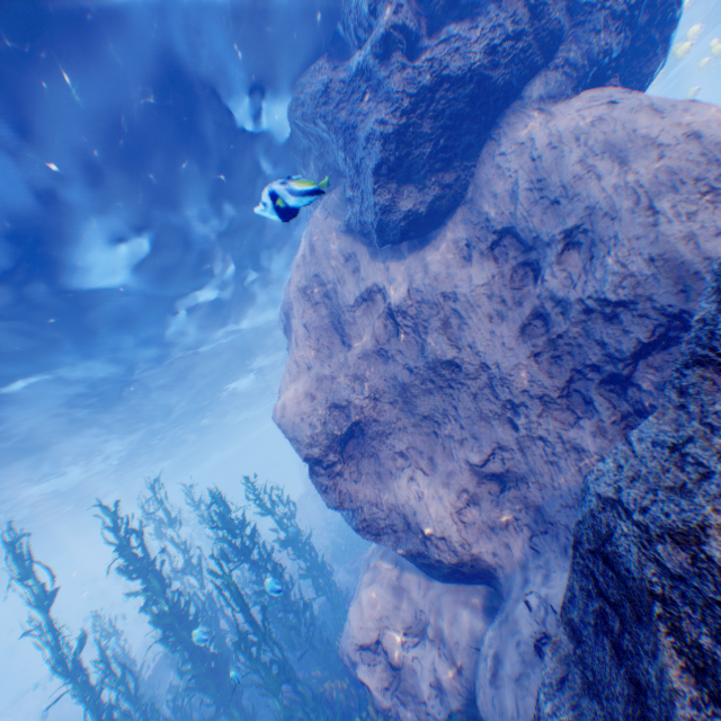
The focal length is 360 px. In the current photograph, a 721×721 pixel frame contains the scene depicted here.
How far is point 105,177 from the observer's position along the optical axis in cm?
712

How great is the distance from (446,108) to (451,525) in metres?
7.04

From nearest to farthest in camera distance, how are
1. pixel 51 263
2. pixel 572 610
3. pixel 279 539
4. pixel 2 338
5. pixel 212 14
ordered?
pixel 572 610 < pixel 212 14 < pixel 51 263 < pixel 2 338 < pixel 279 539

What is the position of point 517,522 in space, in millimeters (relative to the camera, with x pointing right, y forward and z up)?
(2517, 5773, -2589)

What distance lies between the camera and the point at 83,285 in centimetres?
917

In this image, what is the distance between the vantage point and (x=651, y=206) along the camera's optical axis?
4387 mm

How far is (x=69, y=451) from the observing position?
58.3 feet

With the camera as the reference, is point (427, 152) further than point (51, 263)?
No

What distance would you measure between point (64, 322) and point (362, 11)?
1024 centimetres

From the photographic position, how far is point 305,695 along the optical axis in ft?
25.3

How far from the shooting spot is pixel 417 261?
725 centimetres

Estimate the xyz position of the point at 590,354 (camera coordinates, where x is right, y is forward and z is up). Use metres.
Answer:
(3.26, 5.11, 0.09)

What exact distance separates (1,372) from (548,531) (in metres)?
13.7

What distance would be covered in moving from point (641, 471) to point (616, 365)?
109 inches

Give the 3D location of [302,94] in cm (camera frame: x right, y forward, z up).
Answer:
(-125, 775, 573)

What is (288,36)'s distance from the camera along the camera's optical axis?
704 centimetres

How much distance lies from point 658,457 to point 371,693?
22.9 feet

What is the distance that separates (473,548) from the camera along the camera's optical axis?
19.2 ft

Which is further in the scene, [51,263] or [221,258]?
[221,258]

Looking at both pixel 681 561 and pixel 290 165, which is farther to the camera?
pixel 290 165

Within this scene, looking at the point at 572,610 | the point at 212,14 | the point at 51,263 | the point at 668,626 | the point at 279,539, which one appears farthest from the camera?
the point at 279,539

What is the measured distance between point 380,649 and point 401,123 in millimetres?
9461

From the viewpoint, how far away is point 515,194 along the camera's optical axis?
236 inches
